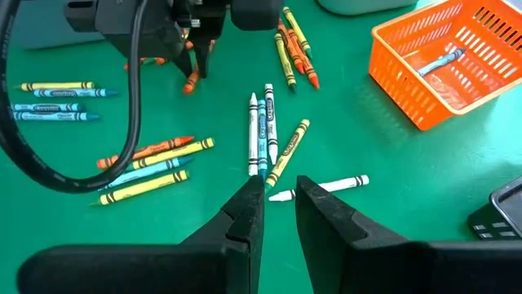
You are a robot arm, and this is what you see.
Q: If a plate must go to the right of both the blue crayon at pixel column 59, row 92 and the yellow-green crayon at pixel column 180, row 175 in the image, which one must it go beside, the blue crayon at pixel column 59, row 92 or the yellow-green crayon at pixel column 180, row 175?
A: The yellow-green crayon
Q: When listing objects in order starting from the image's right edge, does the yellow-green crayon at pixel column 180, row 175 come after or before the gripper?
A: After
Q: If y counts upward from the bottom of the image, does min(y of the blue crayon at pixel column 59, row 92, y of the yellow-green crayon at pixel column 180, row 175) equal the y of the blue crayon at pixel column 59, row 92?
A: No
